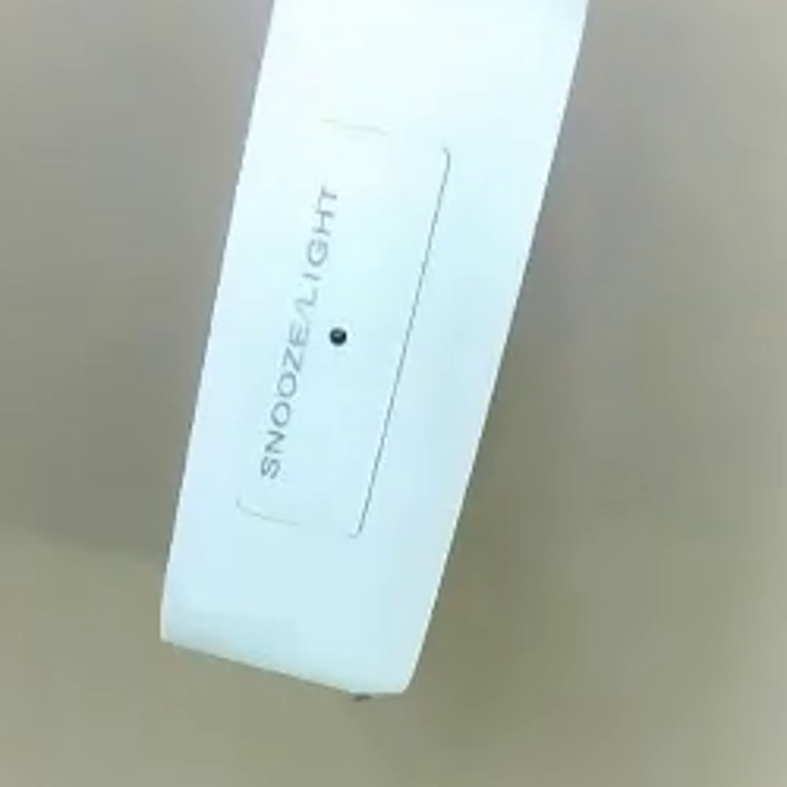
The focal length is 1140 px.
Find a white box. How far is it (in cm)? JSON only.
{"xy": [373, 300], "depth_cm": 17.6}
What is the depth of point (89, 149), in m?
0.235
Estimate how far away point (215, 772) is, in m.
0.290
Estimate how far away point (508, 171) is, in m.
0.167
